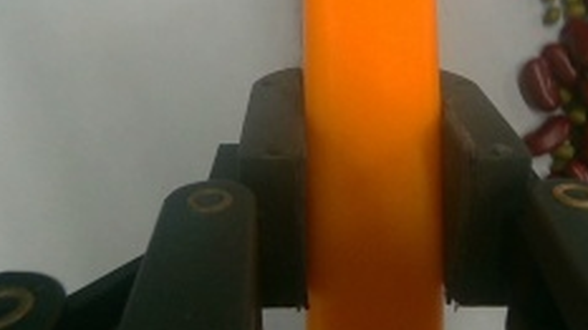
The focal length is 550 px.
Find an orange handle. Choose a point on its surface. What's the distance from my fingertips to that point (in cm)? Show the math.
Where the fingertips would meet: pixel (362, 162), depth: about 11.2 cm
Orange handle: pixel (369, 64), depth: about 8.3 cm
Forward = object depth - fingertip depth = 8.3 - 11.2 = -2.9 cm
Right of the fingertips: about -0.1 cm
Down from the fingertips: about -1.7 cm
Total distance = sqrt(forward^2 + right^2 + down^2) = sqrt((-2.9)^2 + (-0.1)^2 + (-1.7)^2) = 3.4 cm
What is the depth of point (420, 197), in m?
0.09
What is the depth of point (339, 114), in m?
0.09
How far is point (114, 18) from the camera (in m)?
0.17
